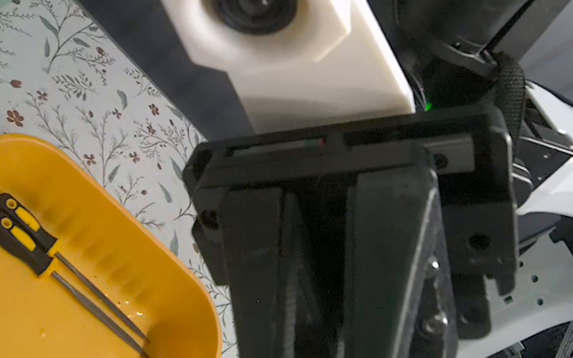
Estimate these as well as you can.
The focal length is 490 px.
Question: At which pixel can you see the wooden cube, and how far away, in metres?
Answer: I can't answer that: there isn't a wooden cube in the photo.

Question: Is point (77, 56) out past 0.9 meters from the camera? (yes/no)
Answer: No

Question: At which pixel can you see the yellow storage box, and how far away, in metres?
Answer: (15, 339), 0.36 meters

Question: Work out how far point (219, 147) is from the camera's viewpoint. In metres, please.
Answer: Roughly 0.16 meters

